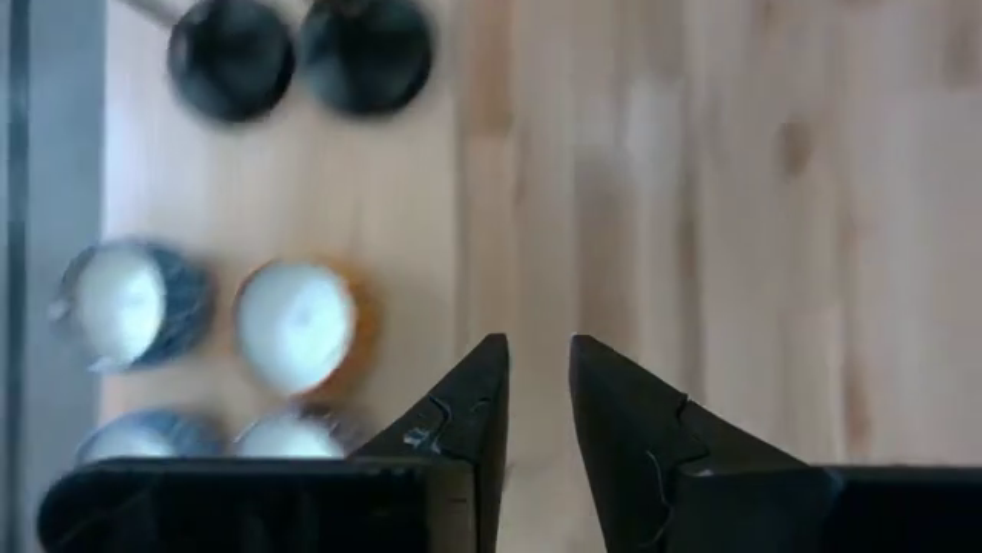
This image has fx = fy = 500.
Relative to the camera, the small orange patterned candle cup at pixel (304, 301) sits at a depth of 22.2 cm.
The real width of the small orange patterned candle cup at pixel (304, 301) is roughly 6.7 cm.
